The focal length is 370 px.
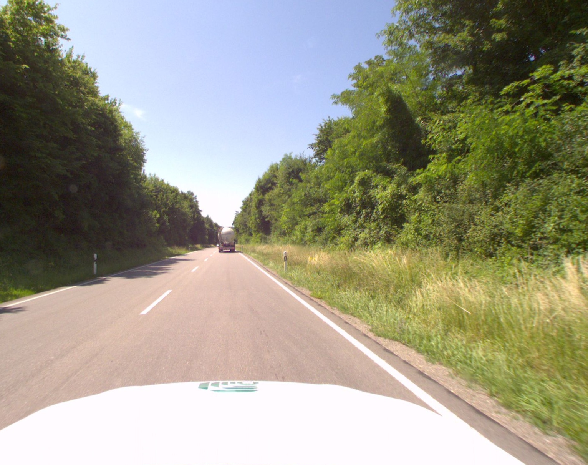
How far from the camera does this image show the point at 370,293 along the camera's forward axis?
29.8 ft

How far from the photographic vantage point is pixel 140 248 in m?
42.1

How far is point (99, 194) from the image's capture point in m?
27.2

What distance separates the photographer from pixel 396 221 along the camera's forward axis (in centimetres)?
1849

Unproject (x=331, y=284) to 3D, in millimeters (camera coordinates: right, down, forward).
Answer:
(1074, 1668, 12337)

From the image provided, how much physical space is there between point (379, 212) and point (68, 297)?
15.1 metres

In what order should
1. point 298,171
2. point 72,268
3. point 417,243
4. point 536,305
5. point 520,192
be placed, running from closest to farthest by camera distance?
point 536,305 → point 520,192 → point 417,243 → point 72,268 → point 298,171

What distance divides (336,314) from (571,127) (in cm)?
773

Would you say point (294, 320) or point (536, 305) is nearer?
point (536, 305)

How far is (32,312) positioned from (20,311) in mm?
322

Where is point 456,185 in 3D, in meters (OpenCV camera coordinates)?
(5.57, -1.63, 14.70)

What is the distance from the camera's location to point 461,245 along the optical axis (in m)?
12.6

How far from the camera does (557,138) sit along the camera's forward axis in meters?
11.8

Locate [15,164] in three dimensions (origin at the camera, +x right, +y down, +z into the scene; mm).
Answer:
(-14107, -3450, 16648)

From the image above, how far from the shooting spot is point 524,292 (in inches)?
228

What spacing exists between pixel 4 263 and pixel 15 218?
4129mm

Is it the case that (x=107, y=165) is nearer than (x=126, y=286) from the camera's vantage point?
No

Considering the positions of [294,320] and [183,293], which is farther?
[183,293]

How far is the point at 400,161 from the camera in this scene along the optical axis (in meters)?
19.8

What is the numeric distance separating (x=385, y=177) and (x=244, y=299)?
12.2 meters

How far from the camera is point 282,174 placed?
48.5 m

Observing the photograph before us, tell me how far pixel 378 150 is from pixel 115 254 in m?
22.8

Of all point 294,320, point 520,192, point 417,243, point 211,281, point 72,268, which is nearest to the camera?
point 294,320
